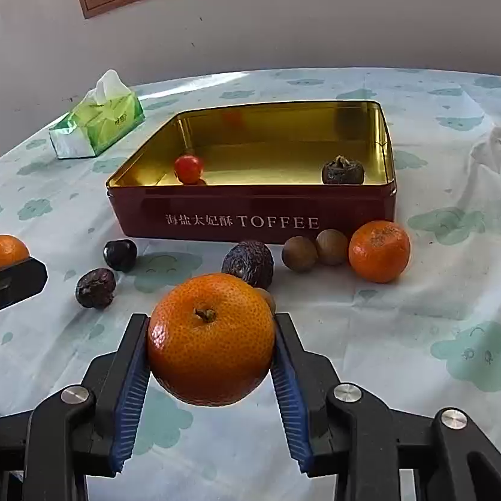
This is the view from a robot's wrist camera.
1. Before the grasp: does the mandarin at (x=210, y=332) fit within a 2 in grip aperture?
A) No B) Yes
B
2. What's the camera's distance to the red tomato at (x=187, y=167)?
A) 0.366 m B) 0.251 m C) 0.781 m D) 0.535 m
A
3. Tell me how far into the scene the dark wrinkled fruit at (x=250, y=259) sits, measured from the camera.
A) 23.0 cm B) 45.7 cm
A
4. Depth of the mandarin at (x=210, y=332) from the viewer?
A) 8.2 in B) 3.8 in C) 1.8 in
B
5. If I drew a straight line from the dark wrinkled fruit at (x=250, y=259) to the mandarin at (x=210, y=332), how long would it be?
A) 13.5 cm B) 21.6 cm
A
